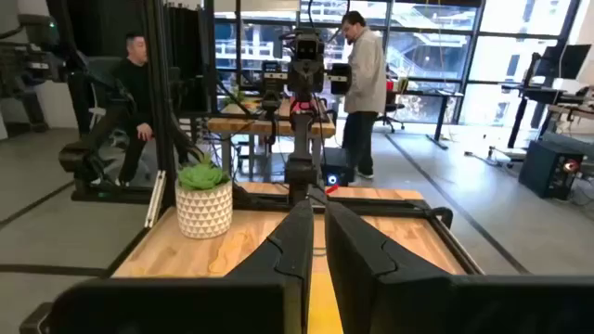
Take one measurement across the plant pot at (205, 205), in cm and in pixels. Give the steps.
Actual span: about 12.4 cm
Opposite edges: (177, 210), (232, 210)
Span in the image = 232 - 177 = 55 px
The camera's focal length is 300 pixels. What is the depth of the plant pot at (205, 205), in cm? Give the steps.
Depth = focal length * actual span / span in the image = 300 * 12.4 / 55 = 67.6 cm
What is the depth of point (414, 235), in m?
0.770
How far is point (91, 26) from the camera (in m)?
3.024
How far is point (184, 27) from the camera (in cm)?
263.3
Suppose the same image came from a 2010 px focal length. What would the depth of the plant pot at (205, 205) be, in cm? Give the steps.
Depth = focal length * actual span / span in the image = 2010 * 12.4 / 55 = 453.2 cm
